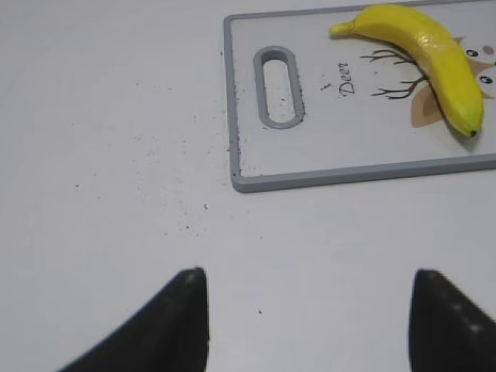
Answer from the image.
After going 80 centimetres forward, am I still short of the board at (382, 148)?

no

Looking at the image, is the board at (382, 148) situated on the gripper's left or right? Reply in plain English.

Confirmed: right.

